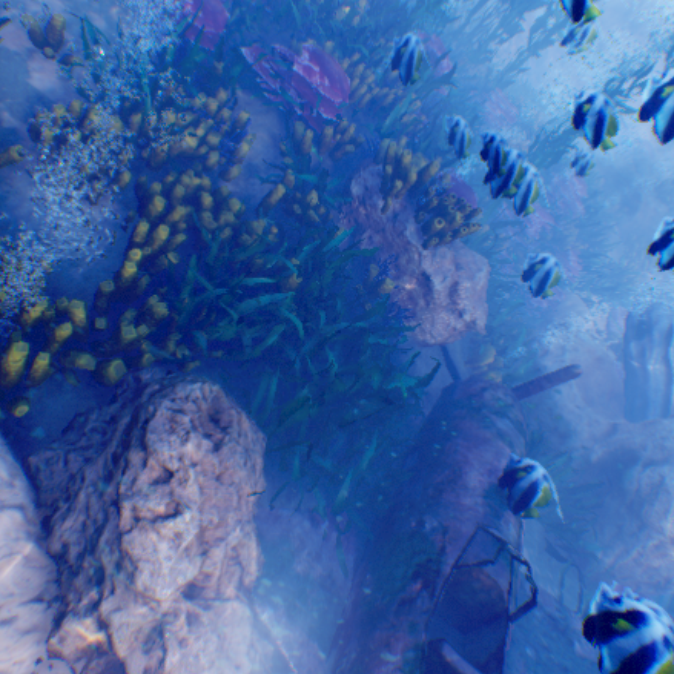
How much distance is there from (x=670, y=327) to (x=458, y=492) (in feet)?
25.2

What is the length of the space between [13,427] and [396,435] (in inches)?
165

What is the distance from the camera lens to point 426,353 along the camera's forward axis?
7.92m

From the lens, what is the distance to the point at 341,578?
5234 mm

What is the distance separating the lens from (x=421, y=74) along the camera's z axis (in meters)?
8.82

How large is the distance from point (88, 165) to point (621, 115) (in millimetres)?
23082

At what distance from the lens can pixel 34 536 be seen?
336 cm

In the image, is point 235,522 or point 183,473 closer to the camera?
point 183,473

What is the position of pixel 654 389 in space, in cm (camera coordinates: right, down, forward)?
(673, 106, 1047)

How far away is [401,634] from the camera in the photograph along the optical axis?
3973 millimetres

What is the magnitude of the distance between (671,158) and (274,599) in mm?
25298

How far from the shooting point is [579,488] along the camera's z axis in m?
8.35

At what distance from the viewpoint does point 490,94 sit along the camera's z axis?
13.6 meters

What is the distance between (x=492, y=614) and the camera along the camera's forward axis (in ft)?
15.1

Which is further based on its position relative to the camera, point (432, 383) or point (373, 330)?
point (432, 383)

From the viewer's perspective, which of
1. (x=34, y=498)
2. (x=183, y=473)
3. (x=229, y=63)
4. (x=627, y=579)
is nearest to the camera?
(x=183, y=473)

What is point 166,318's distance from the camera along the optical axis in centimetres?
527

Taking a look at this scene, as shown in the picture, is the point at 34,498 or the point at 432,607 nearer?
the point at 34,498

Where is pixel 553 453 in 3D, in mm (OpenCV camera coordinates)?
(3688, 1944, 8530)

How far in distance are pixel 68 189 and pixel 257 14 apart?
5037 mm

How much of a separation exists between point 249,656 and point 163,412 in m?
1.73

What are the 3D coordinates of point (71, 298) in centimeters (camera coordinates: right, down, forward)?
(-254, -39, 472)

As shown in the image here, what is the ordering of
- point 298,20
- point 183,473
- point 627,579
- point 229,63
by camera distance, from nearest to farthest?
point 183,473 → point 229,63 → point 298,20 → point 627,579
